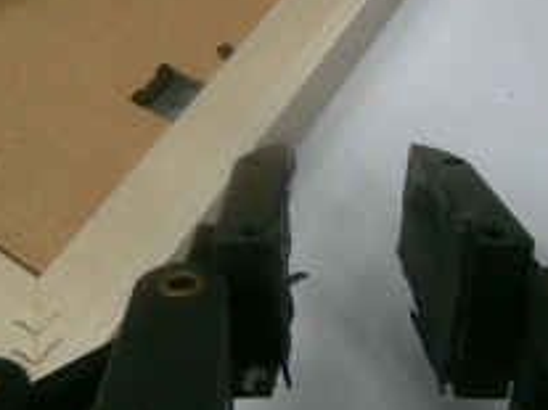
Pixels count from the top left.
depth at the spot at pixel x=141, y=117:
14.8 centimetres
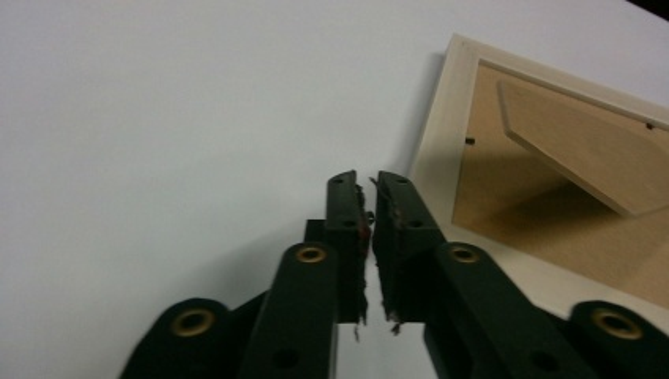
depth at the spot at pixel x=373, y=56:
26.3 centimetres
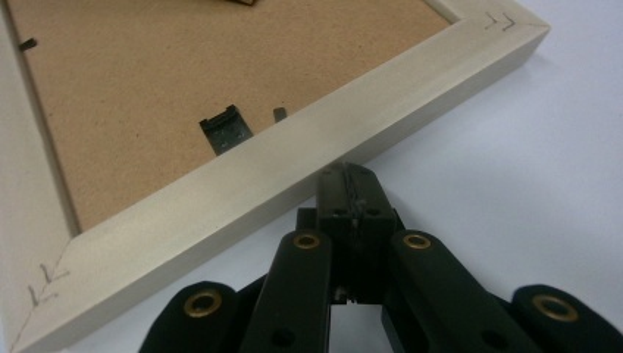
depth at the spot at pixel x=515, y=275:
10.5 centimetres
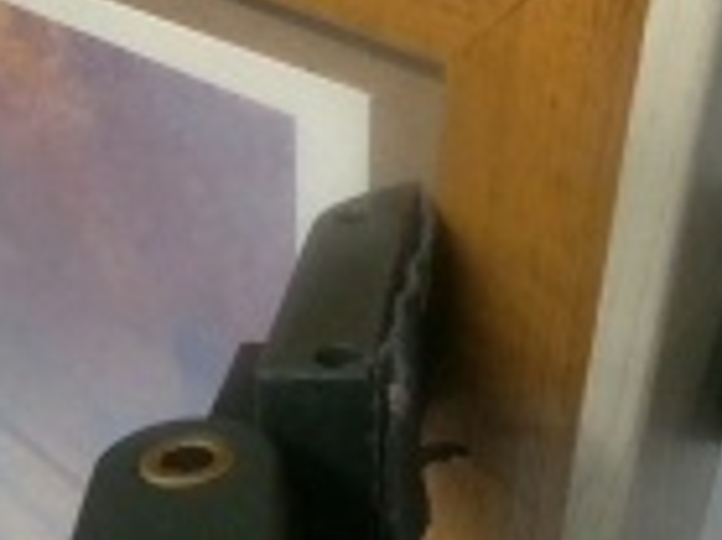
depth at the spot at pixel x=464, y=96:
8.5 centimetres
